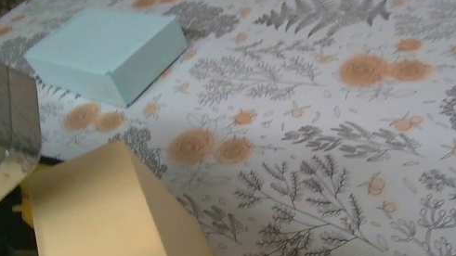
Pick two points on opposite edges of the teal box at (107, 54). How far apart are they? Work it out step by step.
Real size: about 13.7 cm
Opposite edges: (64, 88), (160, 15)
Size in pixels = sqrt((160 - 64)^2 + (88 - 15)^2) = 121 px
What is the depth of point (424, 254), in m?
0.219
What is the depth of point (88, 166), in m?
0.150
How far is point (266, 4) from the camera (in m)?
0.458
